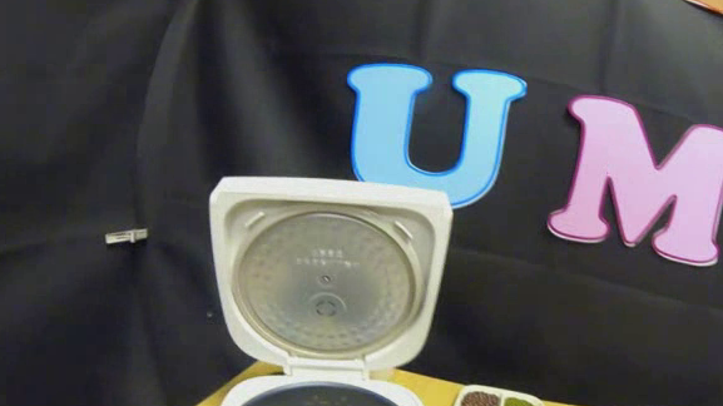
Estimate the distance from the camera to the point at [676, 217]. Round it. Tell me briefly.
54 cm, roughly.
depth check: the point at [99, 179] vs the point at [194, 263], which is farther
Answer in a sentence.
The point at [194, 263] lies farther out.
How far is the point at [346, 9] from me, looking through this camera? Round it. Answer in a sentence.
It's roughly 73 cm from the lens.
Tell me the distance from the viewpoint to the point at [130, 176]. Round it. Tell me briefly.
Around 80 cm.
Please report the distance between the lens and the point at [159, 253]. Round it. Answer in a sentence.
It's 84 cm away.
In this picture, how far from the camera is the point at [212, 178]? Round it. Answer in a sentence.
I'd say 83 cm.
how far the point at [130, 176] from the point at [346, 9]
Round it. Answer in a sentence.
I get 59 cm.
